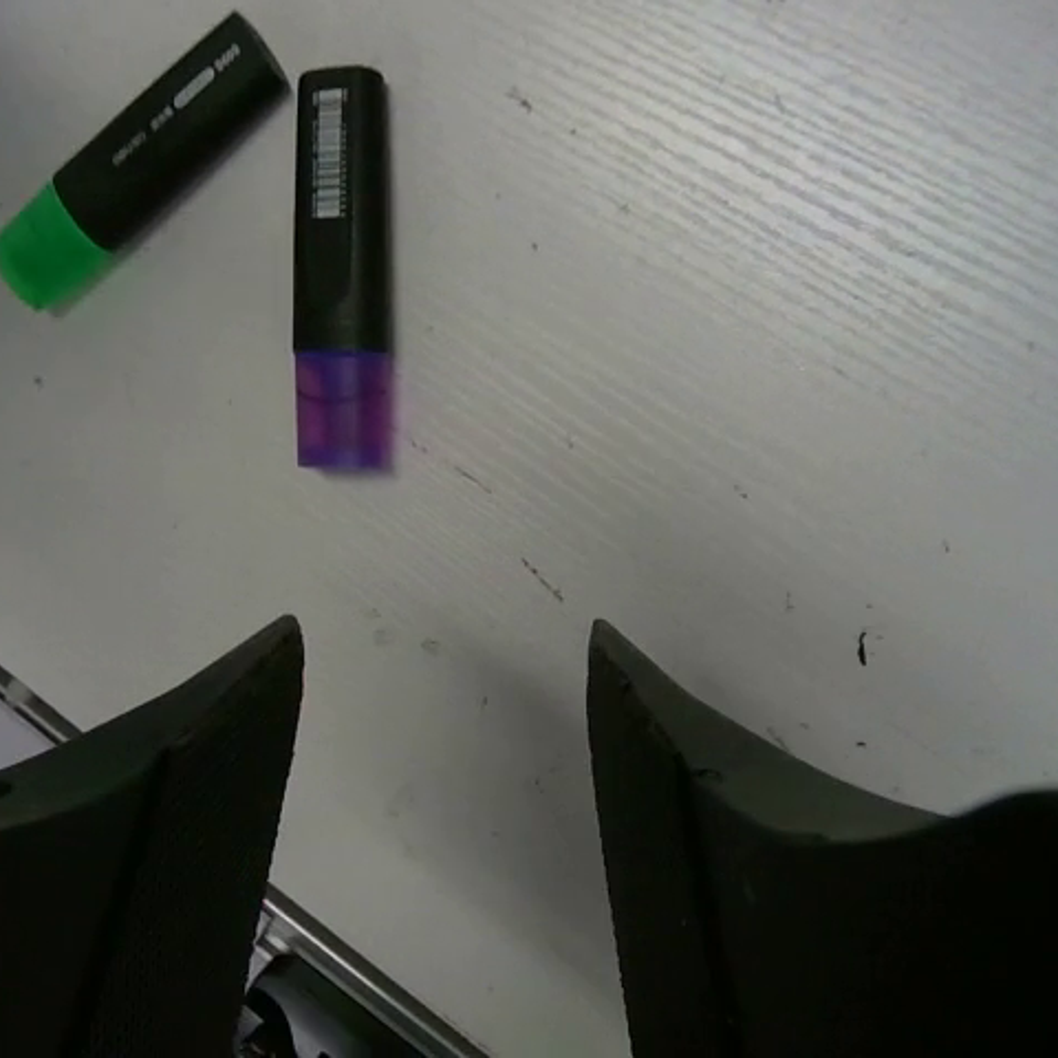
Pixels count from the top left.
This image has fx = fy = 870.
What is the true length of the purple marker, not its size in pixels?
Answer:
About 4.1 in
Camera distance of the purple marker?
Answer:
About 8.8 in
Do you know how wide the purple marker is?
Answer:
About 1.0 in
